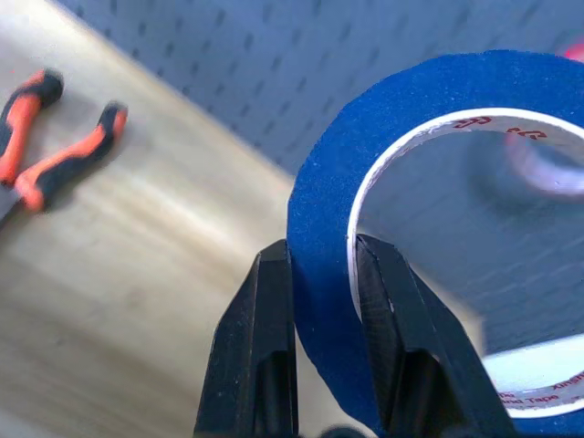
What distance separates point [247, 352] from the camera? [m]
about 0.063 metres
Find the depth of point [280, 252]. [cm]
about 9.1 centimetres
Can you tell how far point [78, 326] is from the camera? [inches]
about 7.2 inches
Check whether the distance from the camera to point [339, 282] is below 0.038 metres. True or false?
false
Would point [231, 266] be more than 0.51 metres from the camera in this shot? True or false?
false
